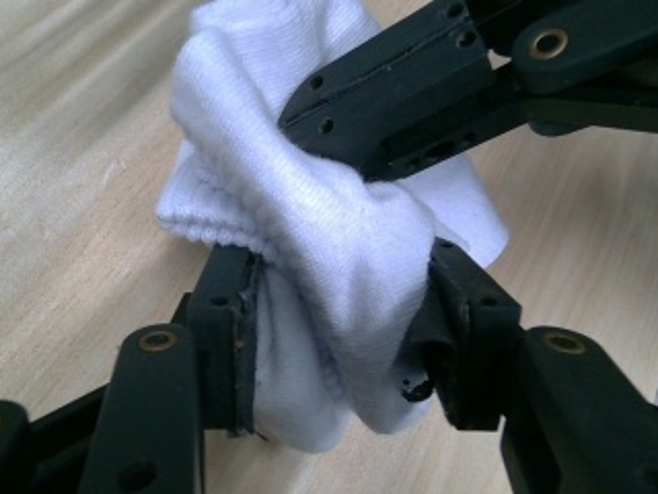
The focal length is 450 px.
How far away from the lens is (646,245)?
7.46 inches

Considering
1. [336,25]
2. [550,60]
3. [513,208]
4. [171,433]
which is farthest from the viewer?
[513,208]

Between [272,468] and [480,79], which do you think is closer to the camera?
[480,79]

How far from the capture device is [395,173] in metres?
0.09

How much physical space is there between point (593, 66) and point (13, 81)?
0.11m

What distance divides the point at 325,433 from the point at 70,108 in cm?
9.2

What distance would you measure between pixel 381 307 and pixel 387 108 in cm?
3.4

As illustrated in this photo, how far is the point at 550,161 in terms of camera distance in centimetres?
17.3

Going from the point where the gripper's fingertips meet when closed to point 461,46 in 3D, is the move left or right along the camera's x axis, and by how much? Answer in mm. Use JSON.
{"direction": "right", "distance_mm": 21}

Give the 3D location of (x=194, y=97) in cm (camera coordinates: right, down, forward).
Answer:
(-2.1, -2.3, 6.8)

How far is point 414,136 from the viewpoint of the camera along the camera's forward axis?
0.08 metres

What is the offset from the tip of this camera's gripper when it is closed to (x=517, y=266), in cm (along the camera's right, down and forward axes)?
(6.2, -0.1, 4.0)

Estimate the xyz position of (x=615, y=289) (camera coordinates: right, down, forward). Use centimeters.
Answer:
(10.7, 1.6, 17.5)

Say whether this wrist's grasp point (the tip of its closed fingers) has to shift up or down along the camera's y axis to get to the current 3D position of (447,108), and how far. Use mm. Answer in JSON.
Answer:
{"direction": "up", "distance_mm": 31}

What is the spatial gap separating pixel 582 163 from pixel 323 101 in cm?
13.9

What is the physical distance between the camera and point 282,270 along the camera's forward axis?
0.248 feet

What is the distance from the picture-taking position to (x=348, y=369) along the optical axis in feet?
0.25

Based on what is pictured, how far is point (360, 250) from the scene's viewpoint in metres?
0.07

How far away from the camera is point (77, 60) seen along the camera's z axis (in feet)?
0.33

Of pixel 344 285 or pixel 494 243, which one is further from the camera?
pixel 494 243

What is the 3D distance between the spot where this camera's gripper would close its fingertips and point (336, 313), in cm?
4.3

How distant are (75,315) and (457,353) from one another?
0.08 metres

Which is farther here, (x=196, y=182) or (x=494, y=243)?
(x=494, y=243)

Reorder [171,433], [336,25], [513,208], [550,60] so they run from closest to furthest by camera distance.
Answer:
[171,433]
[550,60]
[336,25]
[513,208]

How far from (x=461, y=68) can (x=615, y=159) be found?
0.504ft

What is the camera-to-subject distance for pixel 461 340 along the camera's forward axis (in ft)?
0.21

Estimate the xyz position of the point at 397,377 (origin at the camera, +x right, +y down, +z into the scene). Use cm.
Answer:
(1.1, 2.1, 7.4)
